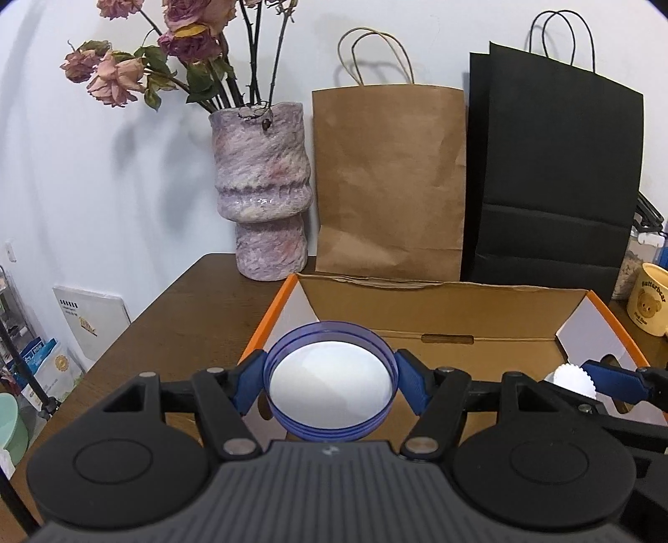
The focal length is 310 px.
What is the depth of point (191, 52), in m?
0.23
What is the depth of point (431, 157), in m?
0.36
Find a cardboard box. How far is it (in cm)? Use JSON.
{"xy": [485, 331], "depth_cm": 30.6}
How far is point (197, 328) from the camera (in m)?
0.35
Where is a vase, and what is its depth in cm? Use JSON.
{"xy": [263, 174], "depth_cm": 35.4}
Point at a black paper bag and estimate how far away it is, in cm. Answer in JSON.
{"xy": [555, 142], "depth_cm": 27.6}
